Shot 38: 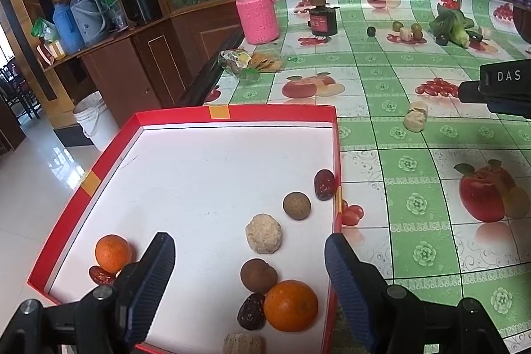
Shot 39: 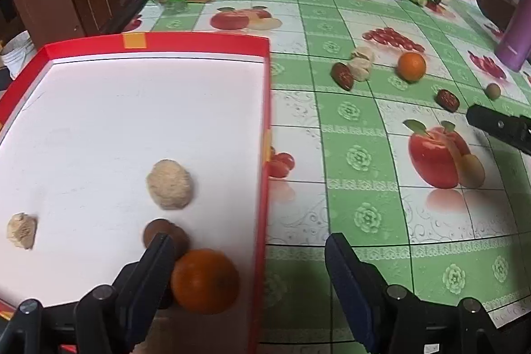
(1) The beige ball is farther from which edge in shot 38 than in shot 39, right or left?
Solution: Left.
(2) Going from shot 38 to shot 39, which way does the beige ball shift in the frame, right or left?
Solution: Left.
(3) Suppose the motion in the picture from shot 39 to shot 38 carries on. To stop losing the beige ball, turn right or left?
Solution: Right.
